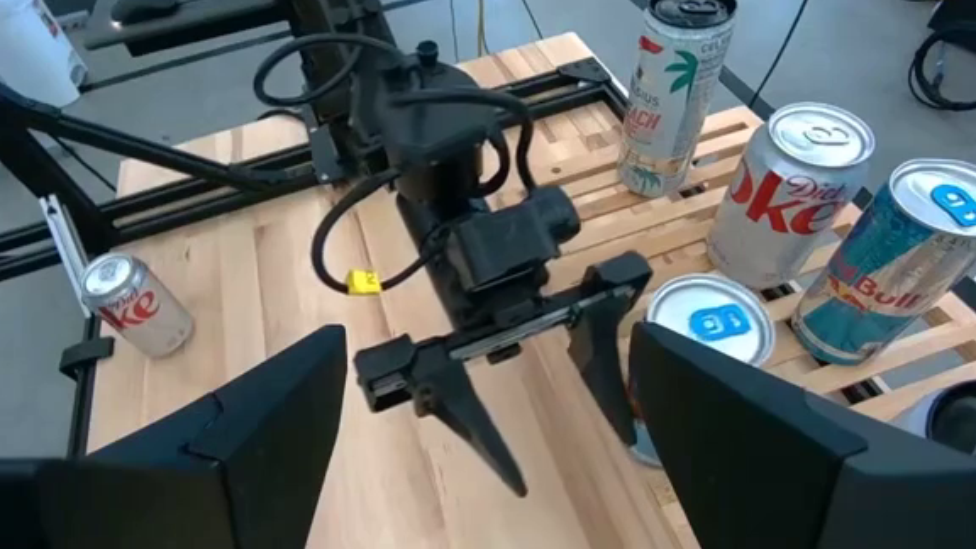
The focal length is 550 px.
State the lateral offset of the blue Red Bull can at 915,243 with respect to the gripper tips. No need to be exact. Write numbers in words.
Right by twenty-two centimetres
Distance from the jaw tips to the silver can at 804,170 along the approach axis? No need to be exact. Write numbers in words.
Twenty-one centimetres
How far ahead, along the approach direction, is the black-topped can at 690,11 from the gripper fingers? No need to be exact. Write numbers in words.
Twenty-nine centimetres
Determine the axial distance between the fingertips and the blue Red Bull can at 915,243. No need to be exact. Write numbers in words.
Sixteen centimetres
What lateral offset do the fingertips have to make up to be aligned with the silver can at 804,170? No need to be exact. Write numbers in words.
Right by nineteen centimetres
